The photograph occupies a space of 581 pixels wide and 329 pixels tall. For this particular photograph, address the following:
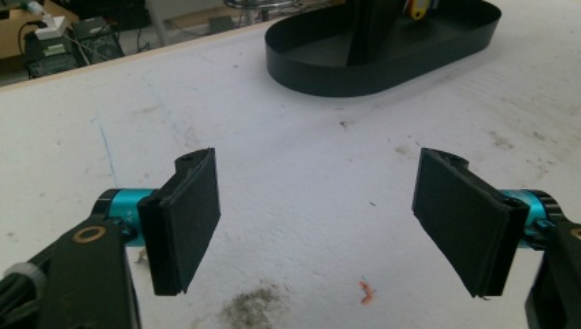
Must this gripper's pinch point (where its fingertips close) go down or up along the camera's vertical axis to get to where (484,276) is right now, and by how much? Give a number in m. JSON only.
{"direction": "down", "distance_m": 0.020}

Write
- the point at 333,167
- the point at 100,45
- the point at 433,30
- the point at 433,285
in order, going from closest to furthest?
1. the point at 433,285
2. the point at 333,167
3. the point at 433,30
4. the point at 100,45

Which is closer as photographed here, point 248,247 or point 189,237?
point 189,237

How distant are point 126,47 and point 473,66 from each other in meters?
2.300

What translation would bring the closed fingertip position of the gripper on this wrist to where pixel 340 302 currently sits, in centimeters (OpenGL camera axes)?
(1.4, -5.8, -2.6)

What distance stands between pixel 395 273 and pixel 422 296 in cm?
1.6

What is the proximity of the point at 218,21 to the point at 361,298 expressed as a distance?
236.5cm

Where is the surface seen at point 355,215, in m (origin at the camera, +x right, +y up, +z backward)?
(0.038, -0.030, -0.176)

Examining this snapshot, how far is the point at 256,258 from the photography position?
0.520ft

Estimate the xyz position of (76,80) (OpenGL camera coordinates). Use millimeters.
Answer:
(-236, 93, -325)

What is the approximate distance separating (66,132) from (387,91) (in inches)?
11.30

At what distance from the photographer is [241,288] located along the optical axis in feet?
0.482

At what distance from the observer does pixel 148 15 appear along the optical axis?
86.21 inches

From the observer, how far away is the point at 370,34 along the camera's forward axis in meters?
0.264

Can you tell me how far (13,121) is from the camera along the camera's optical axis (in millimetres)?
269

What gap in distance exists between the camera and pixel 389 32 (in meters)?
0.383

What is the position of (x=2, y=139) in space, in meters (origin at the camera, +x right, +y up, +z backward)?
(-0.244, 0.021, -0.250)

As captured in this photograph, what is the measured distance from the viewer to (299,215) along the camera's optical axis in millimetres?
178

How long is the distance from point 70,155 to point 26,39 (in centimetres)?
149.0

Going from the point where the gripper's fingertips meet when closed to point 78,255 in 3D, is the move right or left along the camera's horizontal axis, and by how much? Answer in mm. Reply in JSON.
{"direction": "left", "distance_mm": 51}

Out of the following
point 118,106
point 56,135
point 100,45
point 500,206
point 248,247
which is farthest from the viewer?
point 100,45

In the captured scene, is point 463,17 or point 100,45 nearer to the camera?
point 463,17

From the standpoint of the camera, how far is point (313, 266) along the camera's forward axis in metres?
0.154

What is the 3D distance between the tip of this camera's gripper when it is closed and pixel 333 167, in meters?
0.095

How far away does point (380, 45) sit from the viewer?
34.2cm

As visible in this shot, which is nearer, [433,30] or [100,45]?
[433,30]

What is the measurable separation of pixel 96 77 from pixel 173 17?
5.038ft
